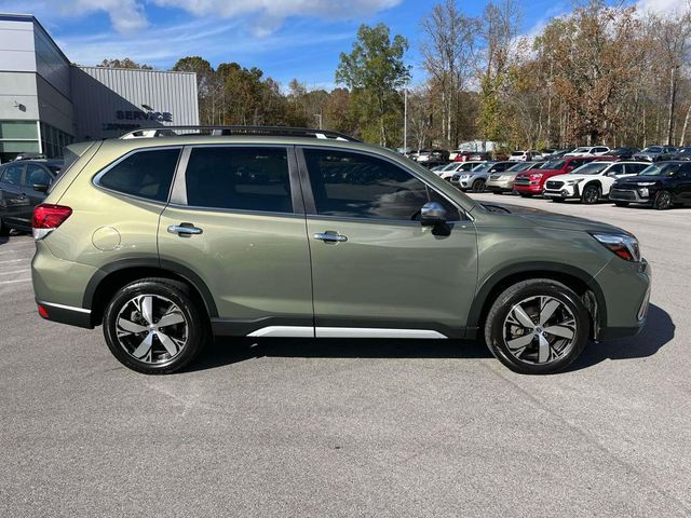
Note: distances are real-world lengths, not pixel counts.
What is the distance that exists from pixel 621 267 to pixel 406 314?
168 centimetres

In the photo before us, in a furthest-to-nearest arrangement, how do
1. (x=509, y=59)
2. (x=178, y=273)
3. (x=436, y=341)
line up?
(x=509, y=59) > (x=436, y=341) > (x=178, y=273)

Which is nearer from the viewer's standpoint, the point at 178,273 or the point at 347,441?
the point at 347,441

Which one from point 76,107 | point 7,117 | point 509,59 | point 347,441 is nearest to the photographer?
point 347,441

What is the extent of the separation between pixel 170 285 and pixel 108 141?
1.29 meters

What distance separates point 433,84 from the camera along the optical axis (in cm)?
6259

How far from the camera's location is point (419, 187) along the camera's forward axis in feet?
13.5

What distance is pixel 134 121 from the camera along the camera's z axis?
141ft

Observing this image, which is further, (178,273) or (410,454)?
(178,273)

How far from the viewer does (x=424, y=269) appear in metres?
4.01

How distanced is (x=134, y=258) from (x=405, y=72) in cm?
6738

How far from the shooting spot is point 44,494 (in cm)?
275

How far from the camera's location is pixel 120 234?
13.3 feet

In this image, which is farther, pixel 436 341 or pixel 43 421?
pixel 436 341

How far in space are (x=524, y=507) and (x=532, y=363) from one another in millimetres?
1707

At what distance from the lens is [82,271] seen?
407cm

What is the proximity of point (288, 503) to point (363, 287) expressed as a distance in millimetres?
1721

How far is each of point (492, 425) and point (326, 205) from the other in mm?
1908

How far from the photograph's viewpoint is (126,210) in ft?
13.3

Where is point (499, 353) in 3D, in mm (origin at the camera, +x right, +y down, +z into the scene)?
(1182, 726, 4191)

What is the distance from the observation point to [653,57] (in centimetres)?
5775

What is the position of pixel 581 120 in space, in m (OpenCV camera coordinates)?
(21.48, -12.63, 49.66)

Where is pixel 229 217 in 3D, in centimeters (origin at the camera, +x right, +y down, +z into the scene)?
(-85, -31, 402)
